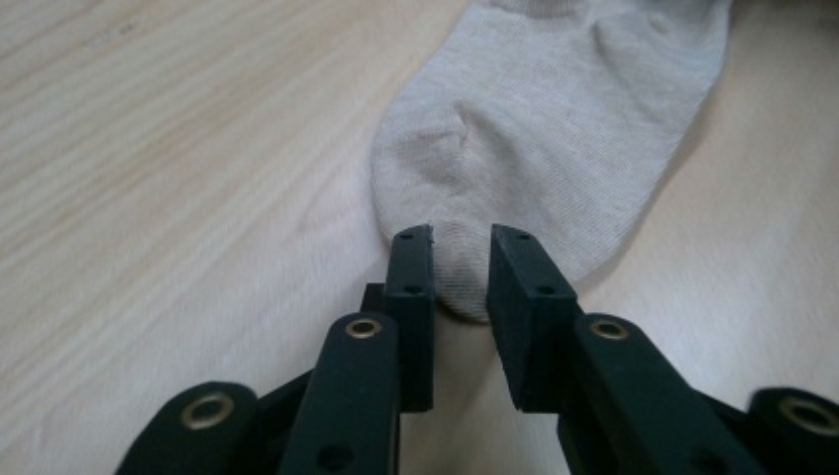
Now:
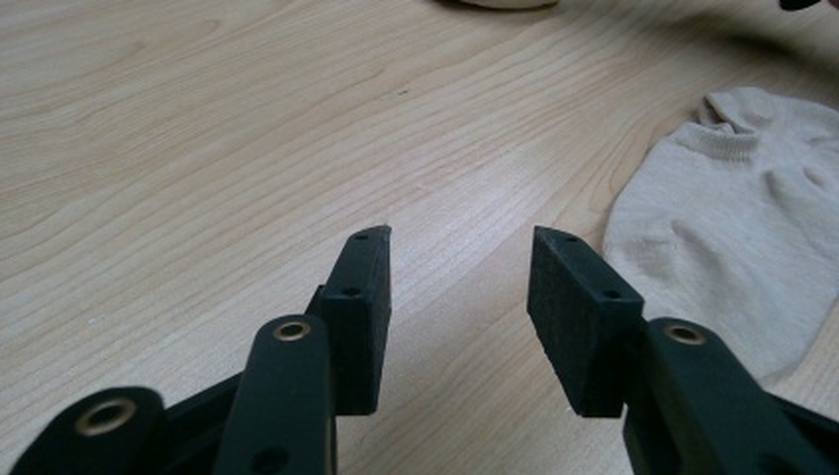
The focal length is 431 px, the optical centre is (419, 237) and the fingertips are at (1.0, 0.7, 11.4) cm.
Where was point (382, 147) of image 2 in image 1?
[86, 117]
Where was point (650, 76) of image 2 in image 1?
out of view
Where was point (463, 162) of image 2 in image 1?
[204, 120]
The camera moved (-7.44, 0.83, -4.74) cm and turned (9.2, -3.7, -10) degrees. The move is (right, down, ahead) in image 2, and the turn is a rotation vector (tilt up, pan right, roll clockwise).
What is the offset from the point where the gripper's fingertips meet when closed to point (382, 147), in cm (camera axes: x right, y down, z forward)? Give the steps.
Match in image 1: (86, 117)
Lens distortion: small
With the camera's turn undone = (86, 117) rotated by (-9.2, 3.7, 10) degrees = (158, 144)
Parallax in x = 158 − 382 = -224 px
Pixels from centre = 158 − 419 = -261 px
Depth = (focal length × move right − pixels from centre × move ahead) / parallax = (431 × (-7.44) − (-261) × (-4.74)) / (-224) = (-3206.64 − 1237.14) / (-224) = -4443.78 / (-224) = 19.8 cm
Right of the camera = (x − centre x) × depth / focal length = (382 − 419) × 19.8 / 431 = -1.7 cm
Down from the camera = (y − centre y) × depth / focal length = (147 − 237) × 19.8 / 431 = -4.1 cm
Offset = (right, down, depth) − fingertips = (-1.7, -4.1, 19.8) − (1.0, 0.7, 11.4) = (-2.7, -4.8, 8.4) cm
Would the fingertips close on that exact spot? no
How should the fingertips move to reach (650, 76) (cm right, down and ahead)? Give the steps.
Match in image 1: out of view, so can't triangulate
Estimated depth ≈ 24.0 cm
Right of the camera = (x − centre x) × depth / focal length = (650 − 419) × 24.0 / 431 = 12.9 cm
Down from the camera = (y − centre y) × depth / focal length = (76 − 237) × 24.0 / 431 = -9.0 cm
Offset = (right, down, depth) − fingertips = (12.9, -9.0, 24.0) − (1.0, 0.7, 11.4) = (11.9, -9.7, 12.6) cm
Would the fingertips close on that exact spot? no
